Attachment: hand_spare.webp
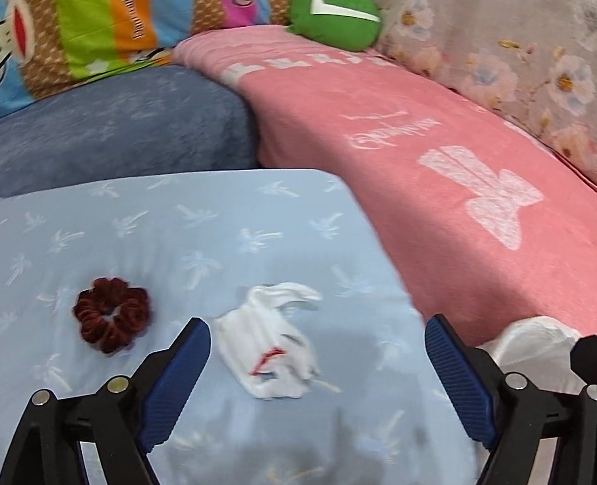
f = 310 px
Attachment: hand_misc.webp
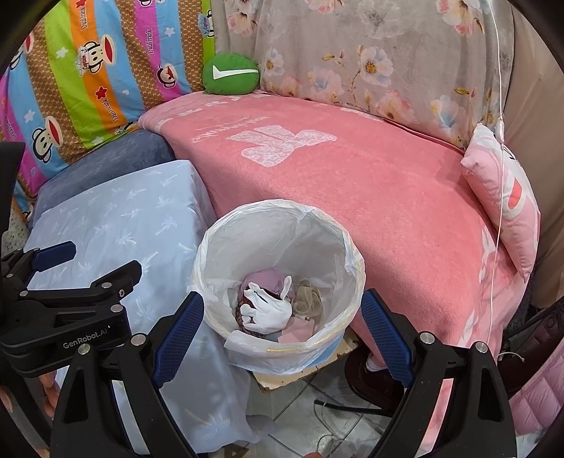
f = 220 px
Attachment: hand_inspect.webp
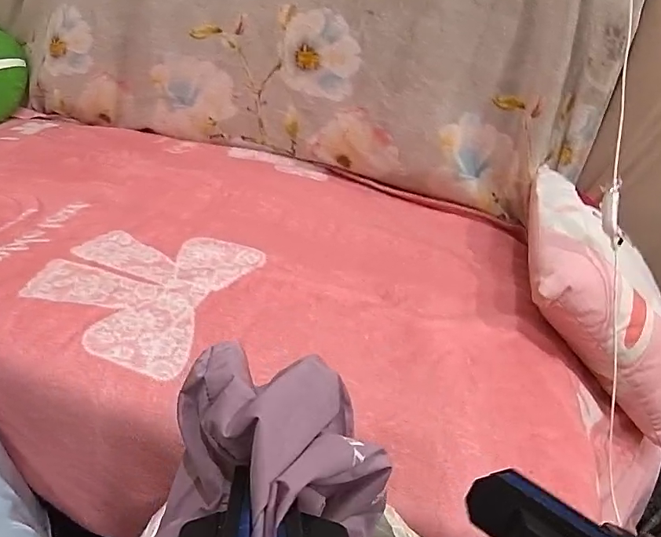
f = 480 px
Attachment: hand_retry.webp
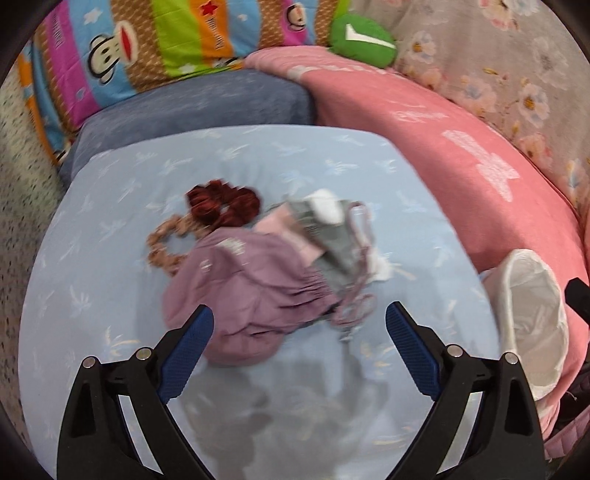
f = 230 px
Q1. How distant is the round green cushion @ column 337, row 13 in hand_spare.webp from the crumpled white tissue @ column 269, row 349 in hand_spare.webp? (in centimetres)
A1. 111.1

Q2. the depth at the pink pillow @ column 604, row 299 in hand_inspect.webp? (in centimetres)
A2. 56.6

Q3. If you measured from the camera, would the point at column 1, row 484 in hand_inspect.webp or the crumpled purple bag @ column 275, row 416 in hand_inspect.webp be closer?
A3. crumpled purple bag @ column 275, row 416 in hand_inspect.webp

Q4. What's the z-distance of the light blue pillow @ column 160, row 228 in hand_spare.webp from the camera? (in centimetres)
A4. 34.9

